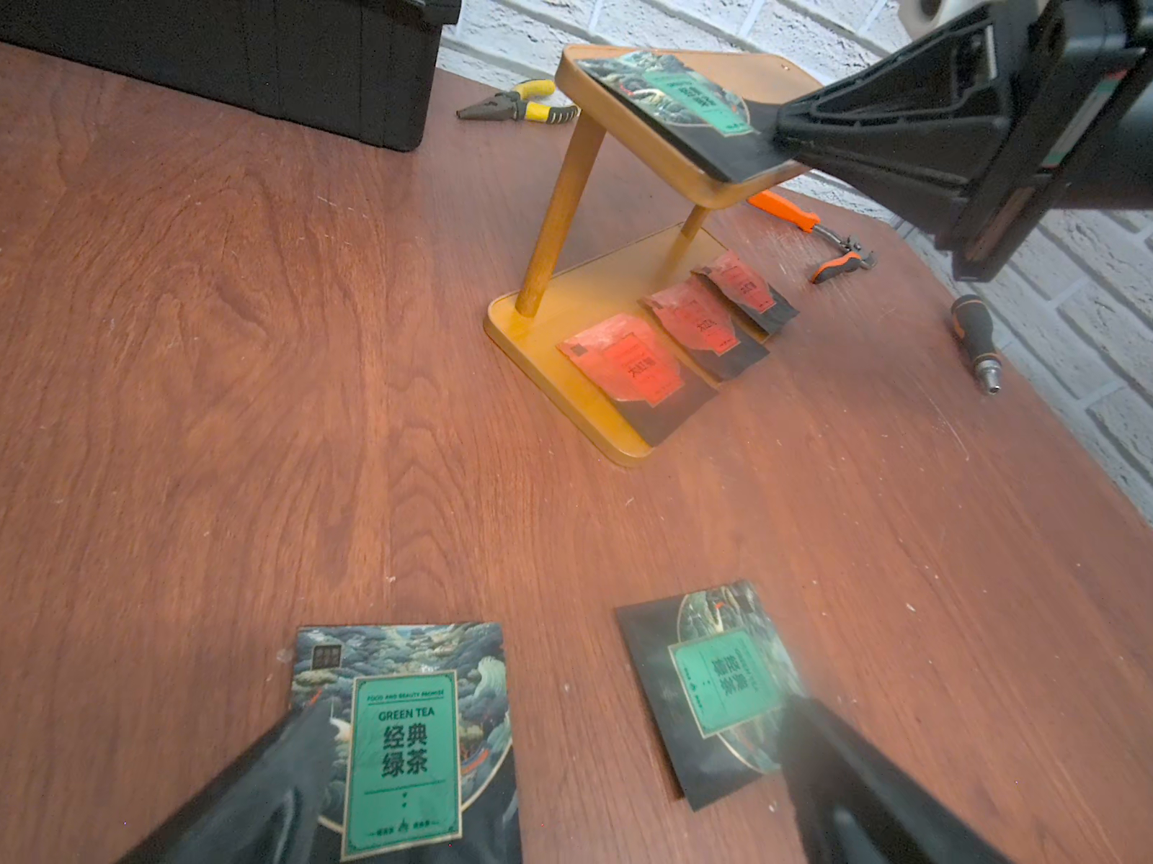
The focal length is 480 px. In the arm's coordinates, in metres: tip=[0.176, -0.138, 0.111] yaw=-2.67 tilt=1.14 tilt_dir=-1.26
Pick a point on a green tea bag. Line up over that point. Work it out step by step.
Green tea bag: at (407, 747)
Spot straight below the gripper: (458, 771)
Gap right in the image ≈ -0.020 m
Gap up in the image ≈ 0.006 m
Image right, in the arm's axes = (cos(yaw), sin(yaw)) = (cos(-2.67), sin(-2.67)) = (-0.891, -0.454)
Image up, in the arm's axes = (-sin(yaw), cos(yaw)) = (0.454, -0.891)
Move = gap right × image right + gap up × image up = -0.020 × (-0.891, -0.454) + 0.006 × (0.454, -0.891) = (0.021, 0.004) m
New position = tip + move = (0.176, -0.138) + (0.021, 0.004) = (0.197, -0.134) m
Distance to move = √(0.021² + 0.004²) = 0.021 m
Lined up before the move (within 0.02 m)? 0.021 ≥ 0.02, so no
